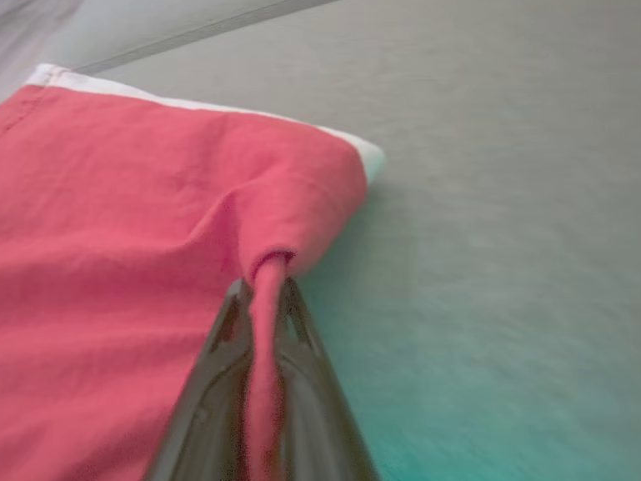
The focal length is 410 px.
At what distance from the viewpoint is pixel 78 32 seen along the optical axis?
1.609 ft

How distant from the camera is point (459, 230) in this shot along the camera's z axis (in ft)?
0.449

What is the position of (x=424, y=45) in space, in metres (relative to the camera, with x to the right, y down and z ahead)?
(0.052, -0.099, 0.221)

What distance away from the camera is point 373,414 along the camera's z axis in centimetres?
10.4

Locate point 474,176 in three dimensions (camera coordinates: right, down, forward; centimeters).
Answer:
(5.2, -2.2, 15.1)

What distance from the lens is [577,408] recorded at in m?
0.102

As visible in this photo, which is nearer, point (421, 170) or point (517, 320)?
point (517, 320)

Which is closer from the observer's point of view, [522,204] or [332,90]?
[522,204]

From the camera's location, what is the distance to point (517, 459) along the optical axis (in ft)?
0.314

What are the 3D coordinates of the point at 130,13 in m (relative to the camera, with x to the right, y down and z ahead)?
(-0.228, -0.275, 0.475)

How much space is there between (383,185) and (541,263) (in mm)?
55

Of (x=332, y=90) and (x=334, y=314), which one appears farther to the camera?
(x=332, y=90)

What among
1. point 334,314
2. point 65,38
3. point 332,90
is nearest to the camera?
point 334,314

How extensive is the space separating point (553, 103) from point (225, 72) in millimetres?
165

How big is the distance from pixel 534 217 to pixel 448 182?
0.029 metres

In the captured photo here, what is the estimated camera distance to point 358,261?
0.437 ft

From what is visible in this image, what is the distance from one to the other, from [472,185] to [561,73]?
0.079m

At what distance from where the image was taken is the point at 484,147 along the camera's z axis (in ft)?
0.525

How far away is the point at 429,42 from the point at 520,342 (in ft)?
0.554

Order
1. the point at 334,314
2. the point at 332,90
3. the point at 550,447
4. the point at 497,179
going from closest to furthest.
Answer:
1. the point at 550,447
2. the point at 334,314
3. the point at 497,179
4. the point at 332,90

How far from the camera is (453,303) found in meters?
0.121

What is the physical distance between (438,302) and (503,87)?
0.363ft

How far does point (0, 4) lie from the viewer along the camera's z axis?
8.708 ft
